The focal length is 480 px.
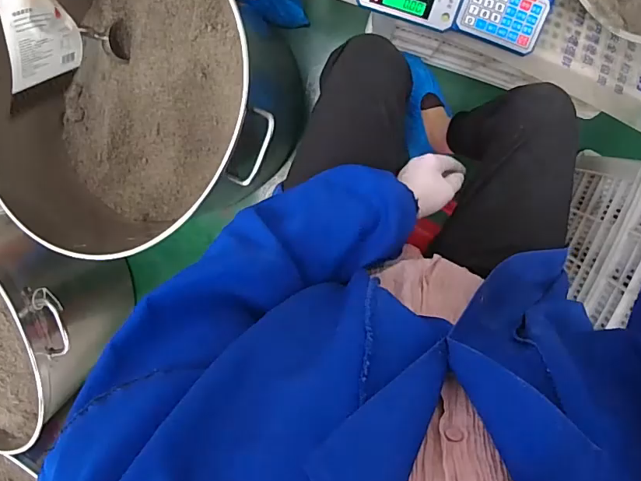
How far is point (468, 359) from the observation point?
0.27m

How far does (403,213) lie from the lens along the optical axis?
1.714 ft

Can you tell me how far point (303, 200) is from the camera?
484 millimetres

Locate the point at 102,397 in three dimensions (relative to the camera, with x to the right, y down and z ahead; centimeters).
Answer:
(-12.4, 8.9, 24.1)

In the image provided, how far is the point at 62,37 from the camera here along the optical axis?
1.883 ft

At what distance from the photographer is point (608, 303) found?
0.74m

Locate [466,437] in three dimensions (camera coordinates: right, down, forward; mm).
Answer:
(80, 113, 246)

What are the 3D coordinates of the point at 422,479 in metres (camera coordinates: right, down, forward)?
(0.049, 0.122, 0.217)

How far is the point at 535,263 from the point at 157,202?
0.75 meters

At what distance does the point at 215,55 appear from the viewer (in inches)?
32.63

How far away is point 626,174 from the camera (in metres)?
0.80

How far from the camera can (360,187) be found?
520 mm

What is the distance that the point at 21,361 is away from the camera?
782 millimetres
